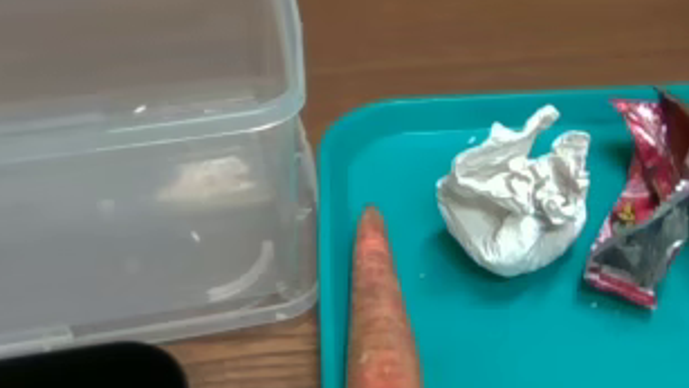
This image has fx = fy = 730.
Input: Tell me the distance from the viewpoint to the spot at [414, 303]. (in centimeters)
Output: 30.7 centimeters
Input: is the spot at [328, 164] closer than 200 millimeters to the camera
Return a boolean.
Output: False
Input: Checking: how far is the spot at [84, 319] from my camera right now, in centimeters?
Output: 29.2 centimeters
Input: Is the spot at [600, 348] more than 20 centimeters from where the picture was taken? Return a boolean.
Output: True
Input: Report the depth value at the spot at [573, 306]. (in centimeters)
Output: 30.1 centimeters
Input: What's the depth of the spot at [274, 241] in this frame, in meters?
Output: 0.285 meters
